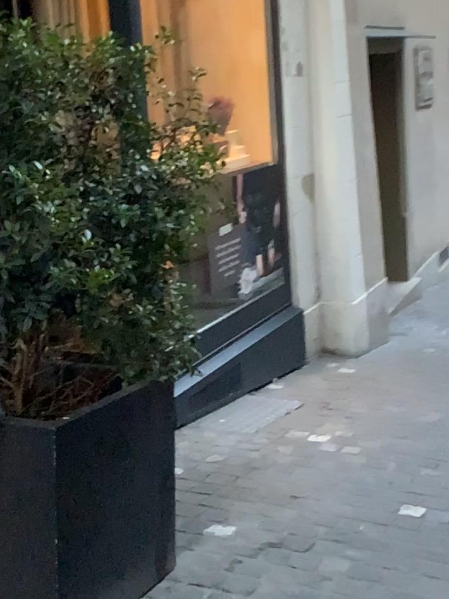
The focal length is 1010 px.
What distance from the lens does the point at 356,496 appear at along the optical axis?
3.71 metres

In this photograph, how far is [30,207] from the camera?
2332mm

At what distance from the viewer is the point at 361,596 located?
2940 millimetres

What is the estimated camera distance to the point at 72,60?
2.67 metres

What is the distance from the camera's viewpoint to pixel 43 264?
2451mm

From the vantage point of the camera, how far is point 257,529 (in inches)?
135

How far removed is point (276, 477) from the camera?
3.92m

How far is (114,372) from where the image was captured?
2.71 meters

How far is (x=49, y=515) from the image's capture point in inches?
103
